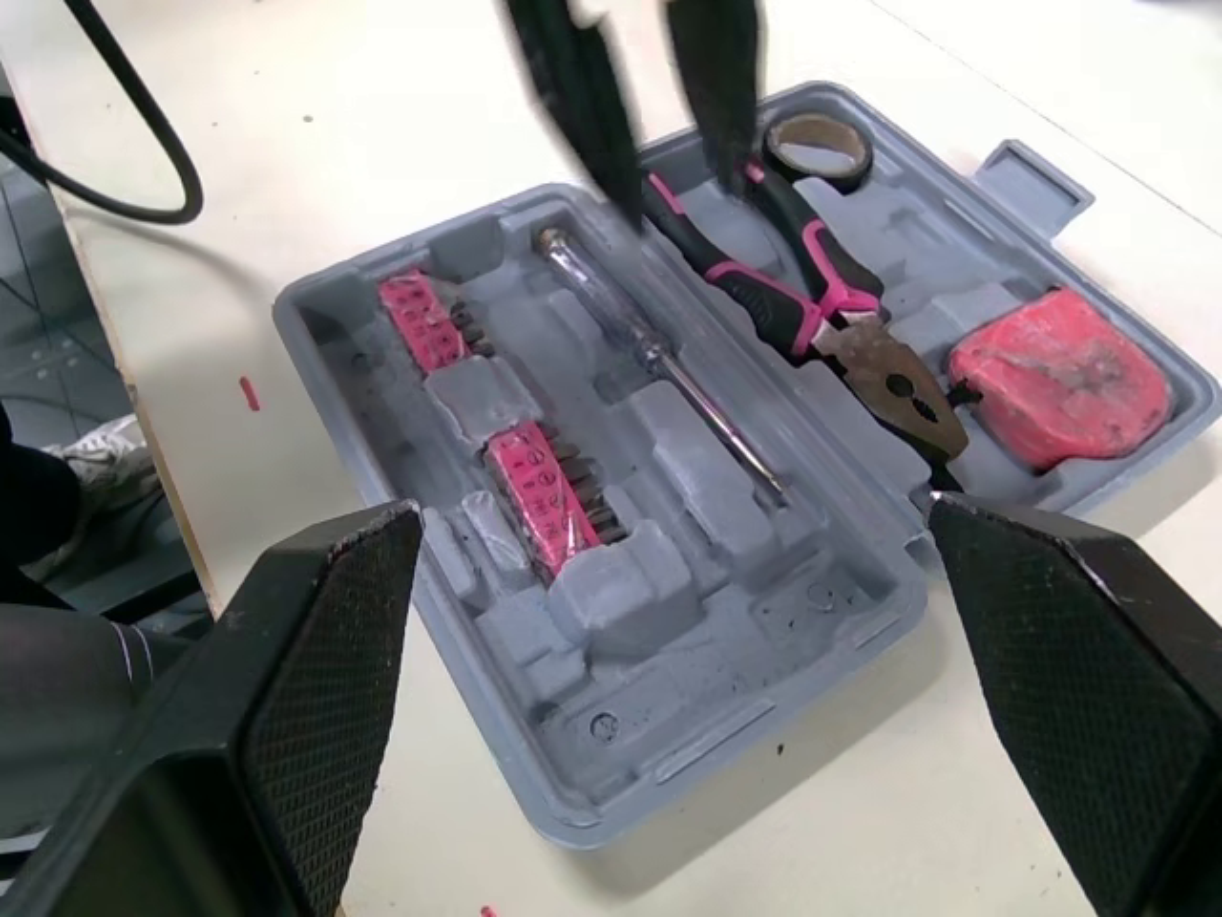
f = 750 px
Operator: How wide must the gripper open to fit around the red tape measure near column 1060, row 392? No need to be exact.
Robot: I'd estimate 58 millimetres.
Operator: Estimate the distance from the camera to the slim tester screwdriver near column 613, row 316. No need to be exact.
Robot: Approximately 261 millimetres.
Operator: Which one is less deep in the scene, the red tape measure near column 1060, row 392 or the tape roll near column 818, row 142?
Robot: The red tape measure is closer.
